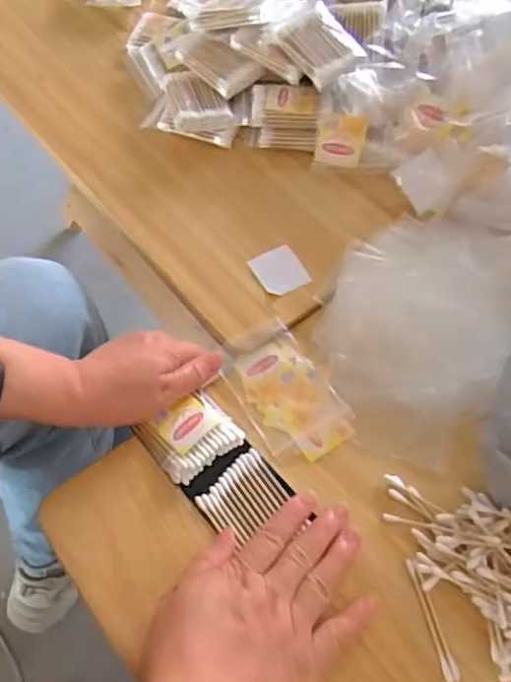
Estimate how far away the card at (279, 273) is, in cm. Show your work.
Opposite edges: (267, 250), (290, 291)
Physical span ≈ 3.9 cm
Span in pixels = sqrt((290 - 267)^2 + (291 - 250)^2) = 47 px
Focal length ≈ 600 px
Depth = focal length * physical span / span in pixels = 600 * 3.9 / 47 = 49.8 cm
